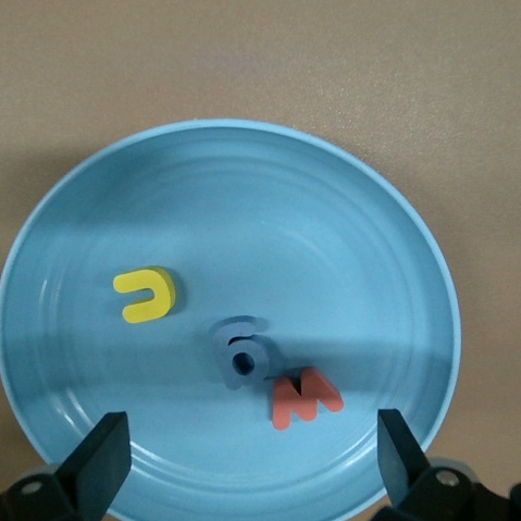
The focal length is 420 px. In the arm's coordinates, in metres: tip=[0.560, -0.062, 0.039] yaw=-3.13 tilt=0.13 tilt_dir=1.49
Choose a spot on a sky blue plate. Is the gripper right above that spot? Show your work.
Sky blue plate: at (271, 225)
Where the gripper would land: (259, 373)
Gap right in the image: about 0.007 m
Gap up in the image: about 0.068 m
Image right, in the arm's axes = (cos(yaw), sin(yaw)) = (cos(-3.13), sin(-3.13)) = (-1.000, -0.012)
Image up, in the arm's axes = (-sin(yaw), cos(yaw)) = (0.012, -1.000)
Move = gap right * image right + gap up * image up = 0.007 * (-1.000, -0.012) + 0.068 * (0.012, -1.000) = (-0.006, -0.068) m
Target = tip + move = (0.560, -0.062) + (-0.006, -0.068) = (0.554, -0.130) m
Distance to move = sqrt((-0.006)^2 + (-0.068)^2) = 0.068 m
Lined up (within 0.02 m)? 0.068 >= 0.02, so no
